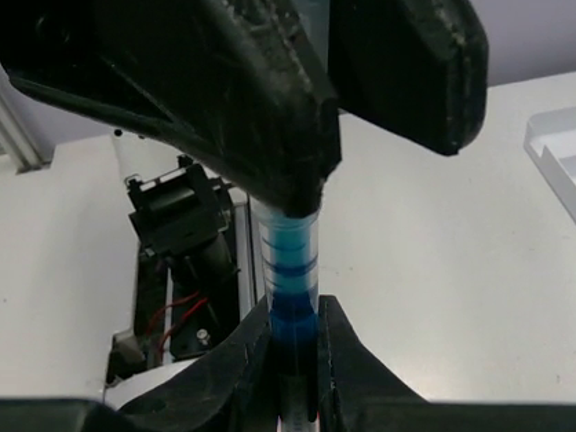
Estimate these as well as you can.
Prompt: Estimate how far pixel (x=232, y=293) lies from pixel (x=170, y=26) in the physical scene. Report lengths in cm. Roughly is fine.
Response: About 50 centimetres

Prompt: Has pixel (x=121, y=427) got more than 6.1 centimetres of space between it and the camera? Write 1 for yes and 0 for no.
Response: 0

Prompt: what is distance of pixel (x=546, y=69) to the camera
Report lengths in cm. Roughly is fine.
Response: About 78 centimetres

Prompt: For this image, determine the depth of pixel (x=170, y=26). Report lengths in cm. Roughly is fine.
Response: About 7 centimetres

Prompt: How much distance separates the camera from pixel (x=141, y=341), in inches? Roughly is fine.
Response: About 21 inches

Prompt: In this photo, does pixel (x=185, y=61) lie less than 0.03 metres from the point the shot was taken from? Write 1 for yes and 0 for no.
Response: 0

